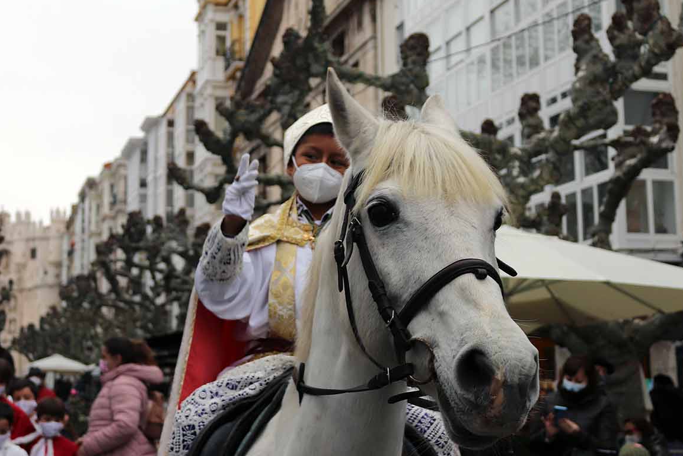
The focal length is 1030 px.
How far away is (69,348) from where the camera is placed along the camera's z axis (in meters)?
50.3

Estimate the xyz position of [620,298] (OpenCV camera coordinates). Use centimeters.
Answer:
(291, 74, 1082)

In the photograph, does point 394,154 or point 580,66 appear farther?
point 580,66

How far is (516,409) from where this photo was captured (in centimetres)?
215

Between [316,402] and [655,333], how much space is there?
11.2 m

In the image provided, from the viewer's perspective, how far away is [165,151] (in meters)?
74.2

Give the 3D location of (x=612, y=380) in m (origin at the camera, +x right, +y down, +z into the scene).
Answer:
(3.37, 1.89, 12.91)

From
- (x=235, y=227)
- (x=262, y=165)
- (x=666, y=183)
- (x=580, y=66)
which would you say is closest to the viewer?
(x=235, y=227)

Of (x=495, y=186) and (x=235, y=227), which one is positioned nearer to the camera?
(x=495, y=186)

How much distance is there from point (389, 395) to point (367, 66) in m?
33.9

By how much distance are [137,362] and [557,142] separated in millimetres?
7087

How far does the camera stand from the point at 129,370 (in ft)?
29.1

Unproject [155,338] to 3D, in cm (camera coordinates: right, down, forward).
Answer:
(-337, 199, 1872)

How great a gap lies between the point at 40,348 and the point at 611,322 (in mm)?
53118

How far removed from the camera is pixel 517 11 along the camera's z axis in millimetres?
24545

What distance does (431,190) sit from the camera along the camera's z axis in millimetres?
2517

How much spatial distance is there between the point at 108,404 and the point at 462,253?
6745 mm

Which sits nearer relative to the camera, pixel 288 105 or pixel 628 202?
pixel 288 105

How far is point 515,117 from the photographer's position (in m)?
24.2

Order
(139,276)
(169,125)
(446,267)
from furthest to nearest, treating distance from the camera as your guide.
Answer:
(169,125) > (139,276) > (446,267)

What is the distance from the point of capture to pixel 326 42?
17343mm

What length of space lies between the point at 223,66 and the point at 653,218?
41539 mm

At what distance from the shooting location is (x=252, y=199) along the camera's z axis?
3.64 meters
